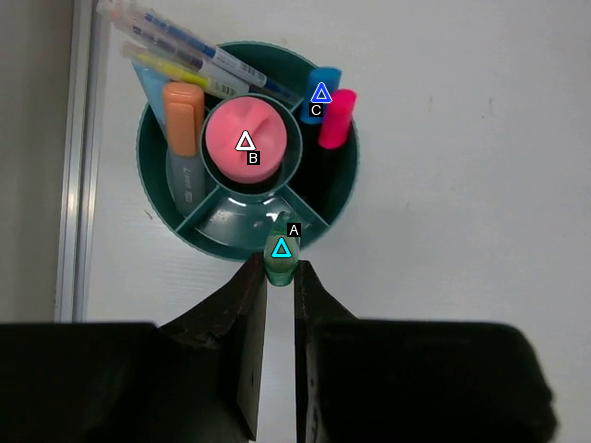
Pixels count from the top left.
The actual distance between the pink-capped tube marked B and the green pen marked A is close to 7 cm.
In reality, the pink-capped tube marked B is 4 cm wide.
